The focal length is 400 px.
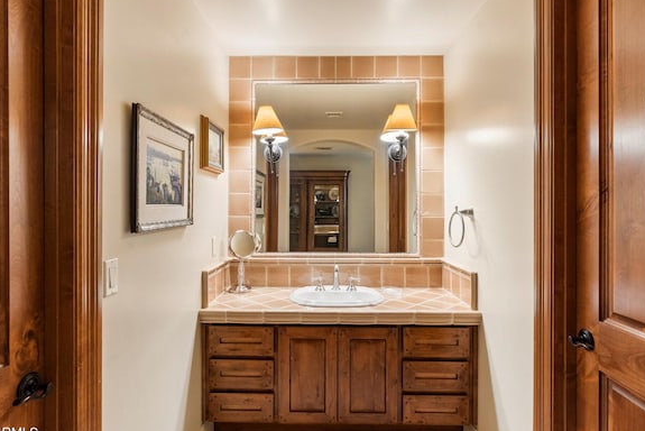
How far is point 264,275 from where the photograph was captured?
2.73m

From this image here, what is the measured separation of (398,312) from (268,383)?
81 cm

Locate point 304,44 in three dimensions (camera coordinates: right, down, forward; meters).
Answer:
(-0.12, -1.10, 2.56)

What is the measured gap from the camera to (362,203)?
276cm

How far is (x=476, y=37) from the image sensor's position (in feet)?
7.02

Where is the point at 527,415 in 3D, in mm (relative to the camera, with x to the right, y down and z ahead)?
(804, 785, 1581)

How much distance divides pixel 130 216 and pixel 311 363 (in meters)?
1.30

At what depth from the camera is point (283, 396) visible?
218 cm

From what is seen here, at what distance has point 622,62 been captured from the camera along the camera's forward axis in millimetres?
1116

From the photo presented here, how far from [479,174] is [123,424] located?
190 centimetres

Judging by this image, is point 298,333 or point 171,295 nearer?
point 171,295

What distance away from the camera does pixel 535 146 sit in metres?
1.43

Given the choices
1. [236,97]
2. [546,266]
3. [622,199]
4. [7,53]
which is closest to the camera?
[7,53]

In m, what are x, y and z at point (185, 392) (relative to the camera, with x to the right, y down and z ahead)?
(-0.67, 0.86, 1.94)

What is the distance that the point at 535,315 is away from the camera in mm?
1432

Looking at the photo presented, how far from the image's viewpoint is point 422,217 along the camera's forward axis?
8.98 ft

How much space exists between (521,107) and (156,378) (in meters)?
1.83

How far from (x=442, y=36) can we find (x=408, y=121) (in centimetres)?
54

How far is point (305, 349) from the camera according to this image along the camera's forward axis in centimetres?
218

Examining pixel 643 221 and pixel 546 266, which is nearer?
pixel 643 221

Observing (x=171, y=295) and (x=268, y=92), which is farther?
(x=268, y=92)

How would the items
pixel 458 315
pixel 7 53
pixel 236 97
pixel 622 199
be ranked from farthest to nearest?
pixel 236 97 → pixel 458 315 → pixel 622 199 → pixel 7 53

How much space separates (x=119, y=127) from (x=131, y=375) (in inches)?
33.6
